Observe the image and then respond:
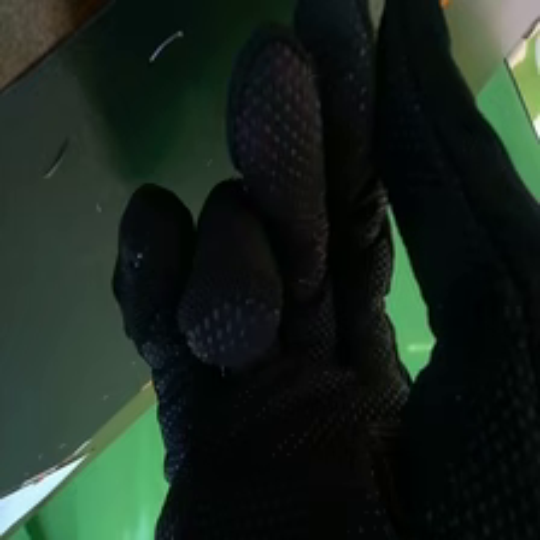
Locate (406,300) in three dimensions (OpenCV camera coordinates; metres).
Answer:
(0.425, 0.058, 0.864)

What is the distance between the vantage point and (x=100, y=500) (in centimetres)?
82.2

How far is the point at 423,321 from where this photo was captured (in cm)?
85.6

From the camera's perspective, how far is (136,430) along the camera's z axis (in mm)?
845

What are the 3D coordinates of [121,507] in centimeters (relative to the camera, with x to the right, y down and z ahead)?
(-45.9, 41.0, 82.1)

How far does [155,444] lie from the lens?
2.760 ft

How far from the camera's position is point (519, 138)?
0.928 m

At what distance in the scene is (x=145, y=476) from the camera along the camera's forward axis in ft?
2.724

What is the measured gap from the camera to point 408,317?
858mm

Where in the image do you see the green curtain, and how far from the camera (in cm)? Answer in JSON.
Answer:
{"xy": [114, 488], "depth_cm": 82.6}

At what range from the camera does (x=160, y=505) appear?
0.823 metres
